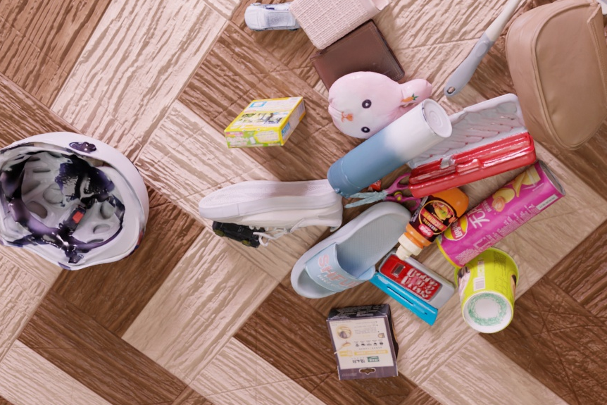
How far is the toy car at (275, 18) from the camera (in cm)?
98.4
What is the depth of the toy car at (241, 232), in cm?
113.3
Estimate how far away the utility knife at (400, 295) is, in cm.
115.1
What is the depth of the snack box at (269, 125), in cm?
99.3
